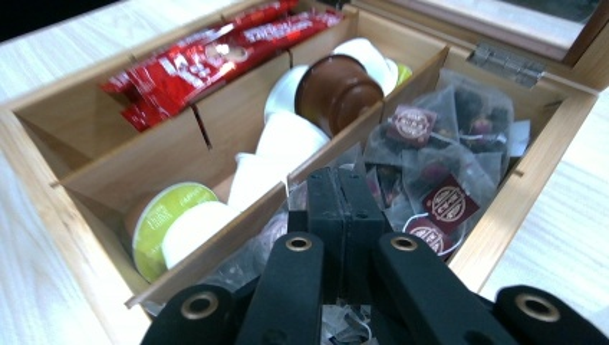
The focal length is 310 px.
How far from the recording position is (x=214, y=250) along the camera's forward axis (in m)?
0.12

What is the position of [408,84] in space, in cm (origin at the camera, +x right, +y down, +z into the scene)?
(5.8, -4.8, 17.2)

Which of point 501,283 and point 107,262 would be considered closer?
point 107,262

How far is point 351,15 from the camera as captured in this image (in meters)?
0.22

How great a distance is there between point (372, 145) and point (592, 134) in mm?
210

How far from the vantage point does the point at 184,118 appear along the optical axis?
0.16 meters

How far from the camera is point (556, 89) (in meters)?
0.16

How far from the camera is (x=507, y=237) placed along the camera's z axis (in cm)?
11.3

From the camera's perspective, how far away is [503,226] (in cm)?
11.5

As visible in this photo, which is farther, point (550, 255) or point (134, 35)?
point (134, 35)

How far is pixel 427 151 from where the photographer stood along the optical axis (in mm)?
154

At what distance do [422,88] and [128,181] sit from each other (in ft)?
0.56

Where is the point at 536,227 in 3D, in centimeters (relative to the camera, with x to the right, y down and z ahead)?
(14.9, 3.6, 19.8)

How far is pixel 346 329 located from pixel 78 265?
0.10 metres

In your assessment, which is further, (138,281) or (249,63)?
(249,63)

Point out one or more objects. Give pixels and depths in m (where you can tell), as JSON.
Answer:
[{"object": "mesh tea bags", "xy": [450, 154]}, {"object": "coffee capsules", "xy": [338, 86], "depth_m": 0.165}]

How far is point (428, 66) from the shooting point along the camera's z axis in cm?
18.1

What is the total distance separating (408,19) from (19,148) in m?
0.23
